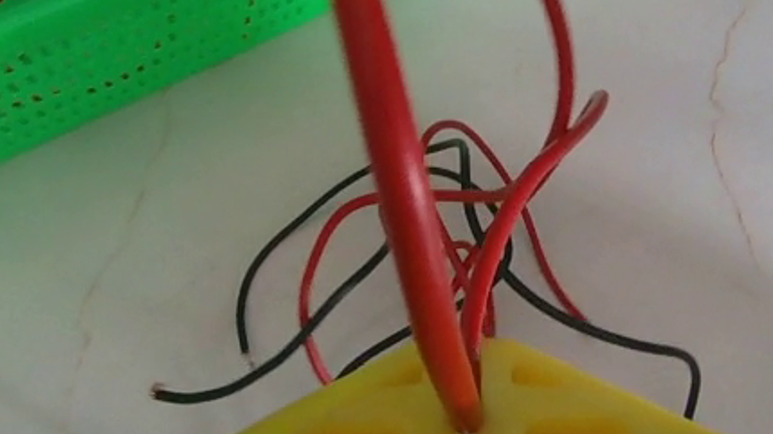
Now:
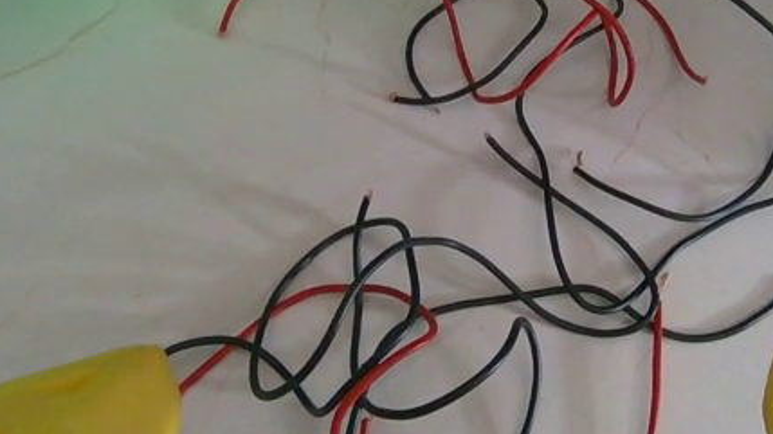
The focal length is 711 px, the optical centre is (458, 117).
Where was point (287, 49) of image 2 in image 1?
[33, 357]
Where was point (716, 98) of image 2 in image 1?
hidden
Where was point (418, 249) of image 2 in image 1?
out of view
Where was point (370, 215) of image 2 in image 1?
out of view
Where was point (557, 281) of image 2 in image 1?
out of view
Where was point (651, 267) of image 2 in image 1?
out of view
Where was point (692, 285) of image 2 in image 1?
out of view
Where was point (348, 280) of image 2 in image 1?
out of view
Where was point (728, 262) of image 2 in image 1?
out of view
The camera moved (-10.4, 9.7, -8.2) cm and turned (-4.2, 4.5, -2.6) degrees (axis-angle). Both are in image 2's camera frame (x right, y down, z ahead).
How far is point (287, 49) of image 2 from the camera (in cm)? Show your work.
Match in image 1: (33, 357)
Lens distortion: small
With the camera's turn undone = (33, 357) rotated by (4.2, -4.5, 2.6) degrees = (-46, 290)
Disparity in x = -46 − 287 = -333 px
Pixels from centre = -46 − 458 = -504 px
Depth = (focal length × move right − pixels from centre × move ahead) / disparity = (711 × (-10.4) − (-504) × (-8.2)) / (-333) = (-7394.4 − 4132.8) / (-333) = -11527.2 / (-333) = 34.6 cm
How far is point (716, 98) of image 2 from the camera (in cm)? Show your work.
Match in image 1: hidden, so can't triangulate
Estimated depth ≈ 34.4 cm
